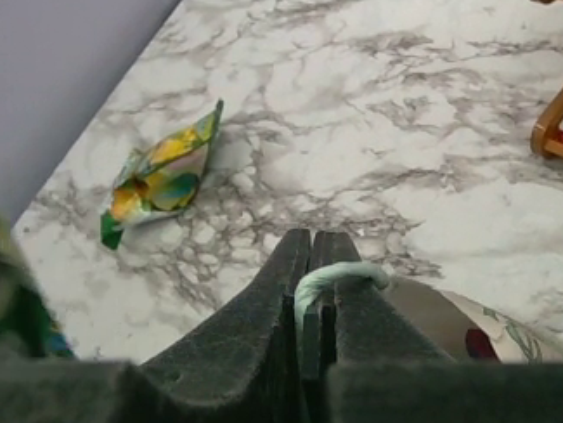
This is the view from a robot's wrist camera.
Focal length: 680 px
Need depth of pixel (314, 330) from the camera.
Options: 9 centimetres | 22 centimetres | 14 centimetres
9 centimetres
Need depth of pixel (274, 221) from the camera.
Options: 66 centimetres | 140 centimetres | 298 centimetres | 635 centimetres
66 centimetres
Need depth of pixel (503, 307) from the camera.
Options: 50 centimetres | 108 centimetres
50 centimetres
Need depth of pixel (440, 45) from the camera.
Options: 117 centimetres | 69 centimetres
69 centimetres
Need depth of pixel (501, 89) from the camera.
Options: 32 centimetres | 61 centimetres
61 centimetres
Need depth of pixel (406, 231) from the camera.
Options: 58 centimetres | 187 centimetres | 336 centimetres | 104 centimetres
58 centimetres
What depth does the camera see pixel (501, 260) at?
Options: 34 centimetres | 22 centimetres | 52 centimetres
52 centimetres
